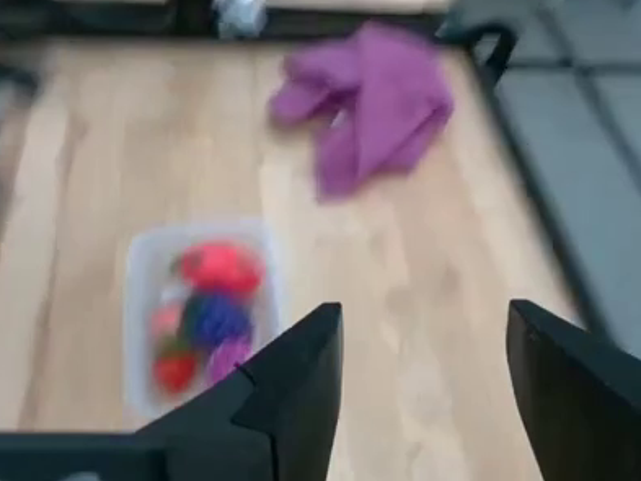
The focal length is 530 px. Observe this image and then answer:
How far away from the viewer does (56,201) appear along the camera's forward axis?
1.756 feet

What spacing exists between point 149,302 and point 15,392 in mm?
118

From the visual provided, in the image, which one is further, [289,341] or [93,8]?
[93,8]

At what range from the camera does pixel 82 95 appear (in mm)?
619

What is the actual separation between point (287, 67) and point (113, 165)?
0.243m

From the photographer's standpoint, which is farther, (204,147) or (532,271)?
(204,147)

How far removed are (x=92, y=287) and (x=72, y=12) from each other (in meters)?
0.358

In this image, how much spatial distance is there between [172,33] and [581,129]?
5.822 feet

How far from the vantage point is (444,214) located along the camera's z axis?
575 millimetres

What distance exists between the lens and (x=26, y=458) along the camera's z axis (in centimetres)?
3.7

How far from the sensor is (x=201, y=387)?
0.438 metres

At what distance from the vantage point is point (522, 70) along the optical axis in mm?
2140

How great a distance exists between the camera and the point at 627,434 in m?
0.060

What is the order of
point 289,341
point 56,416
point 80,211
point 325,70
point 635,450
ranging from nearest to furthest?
1. point 635,450
2. point 289,341
3. point 56,416
4. point 80,211
5. point 325,70

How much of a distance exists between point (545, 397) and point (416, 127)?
54.7cm

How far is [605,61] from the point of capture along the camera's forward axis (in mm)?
2262

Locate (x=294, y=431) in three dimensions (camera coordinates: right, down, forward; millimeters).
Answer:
(-3, 24, 67)

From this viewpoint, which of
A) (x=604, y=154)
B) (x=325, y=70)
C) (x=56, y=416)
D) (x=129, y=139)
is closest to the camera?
(x=56, y=416)

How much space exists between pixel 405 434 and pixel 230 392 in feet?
1.333

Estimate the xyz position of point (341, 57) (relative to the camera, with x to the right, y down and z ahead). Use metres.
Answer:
(0.028, -0.229, 0.658)

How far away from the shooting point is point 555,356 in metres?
0.078

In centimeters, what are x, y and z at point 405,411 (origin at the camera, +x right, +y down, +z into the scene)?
(7.4, 14.7, 45.0)
